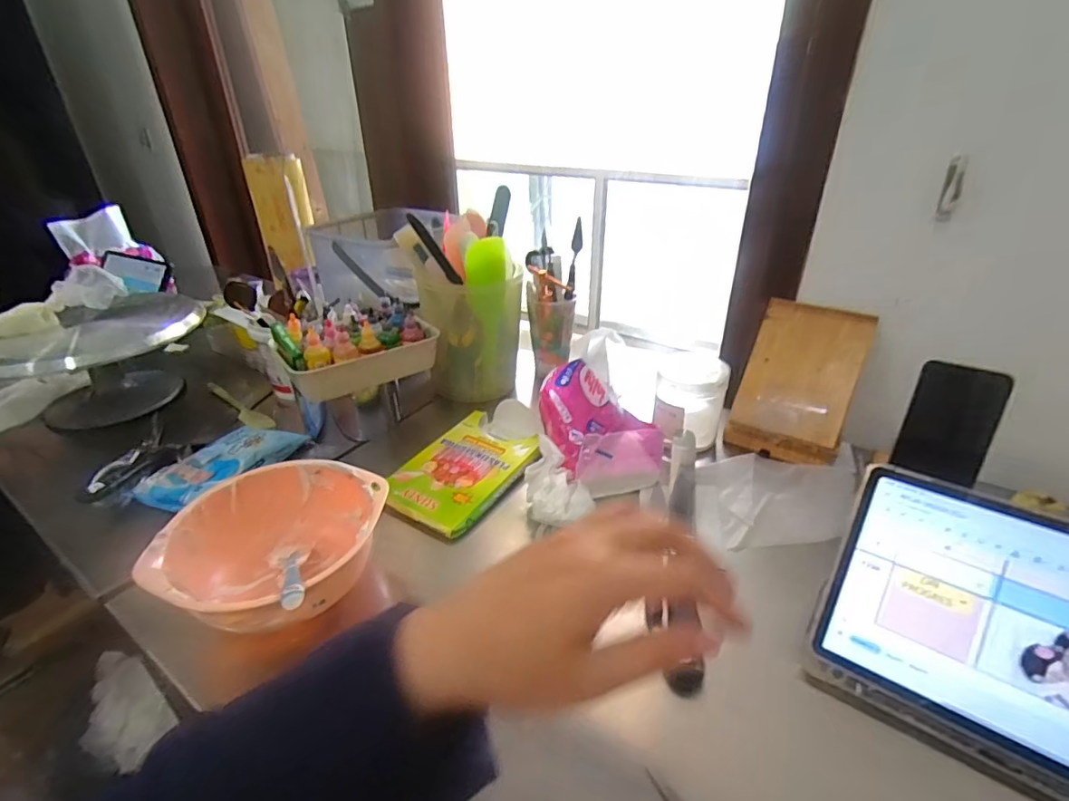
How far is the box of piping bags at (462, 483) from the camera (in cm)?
64.1
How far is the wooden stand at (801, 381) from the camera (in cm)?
66.3
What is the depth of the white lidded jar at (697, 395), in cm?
67.1
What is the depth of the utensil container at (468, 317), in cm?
78.0
